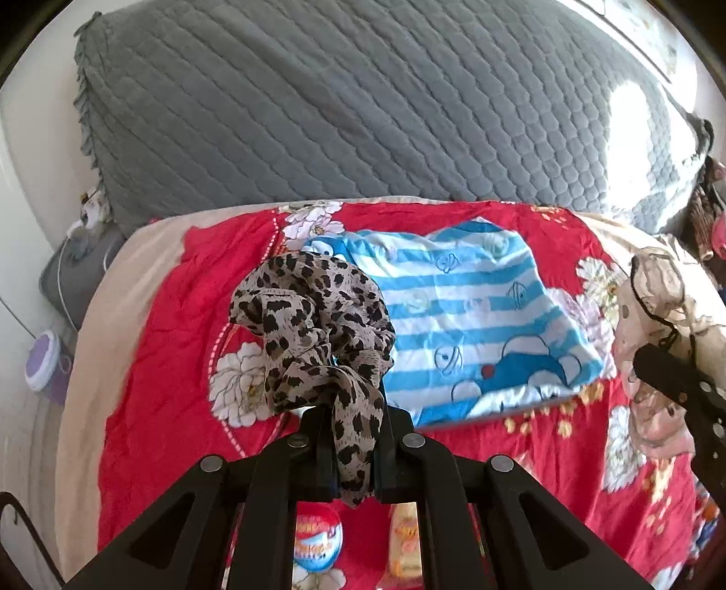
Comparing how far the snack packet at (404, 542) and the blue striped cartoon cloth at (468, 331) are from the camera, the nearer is the snack packet.
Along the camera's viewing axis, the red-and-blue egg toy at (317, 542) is 6.2 inches out.
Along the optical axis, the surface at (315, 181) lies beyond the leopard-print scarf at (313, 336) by 17.6 inches.
